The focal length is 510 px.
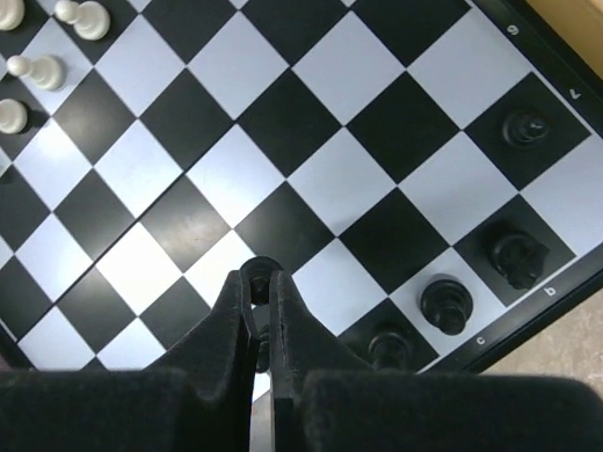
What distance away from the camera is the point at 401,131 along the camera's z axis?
7.81 inches

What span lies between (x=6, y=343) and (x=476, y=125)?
242mm

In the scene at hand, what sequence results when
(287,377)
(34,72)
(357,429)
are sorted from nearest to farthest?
(357,429) → (287,377) → (34,72)

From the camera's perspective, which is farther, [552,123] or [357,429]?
[552,123]

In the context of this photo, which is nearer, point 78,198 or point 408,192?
point 408,192

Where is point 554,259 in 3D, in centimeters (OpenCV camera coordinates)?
(9.4, 1.2, 19.3)

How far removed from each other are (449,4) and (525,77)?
3.9 centimetres

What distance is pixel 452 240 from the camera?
19.9cm

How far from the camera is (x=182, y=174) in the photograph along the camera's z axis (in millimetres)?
216

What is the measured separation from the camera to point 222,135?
8.31 inches

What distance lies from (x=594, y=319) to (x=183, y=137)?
7.25 inches

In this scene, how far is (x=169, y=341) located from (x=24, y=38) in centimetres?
15.4

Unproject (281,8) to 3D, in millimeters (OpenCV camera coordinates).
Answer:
(-8, -87, 202)

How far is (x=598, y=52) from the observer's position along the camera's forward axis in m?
0.17

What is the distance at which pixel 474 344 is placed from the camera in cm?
20.2

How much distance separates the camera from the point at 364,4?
196mm

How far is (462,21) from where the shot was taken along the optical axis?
7.50 inches

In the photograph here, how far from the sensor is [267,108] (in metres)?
0.21

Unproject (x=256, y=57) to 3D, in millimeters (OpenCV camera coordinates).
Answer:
(-18, -69, 205)

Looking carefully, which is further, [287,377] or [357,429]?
[287,377]

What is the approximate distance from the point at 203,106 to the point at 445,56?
0.322 feet

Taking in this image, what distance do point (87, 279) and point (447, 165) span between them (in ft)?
0.55

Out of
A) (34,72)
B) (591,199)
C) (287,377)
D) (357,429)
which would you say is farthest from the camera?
(34,72)
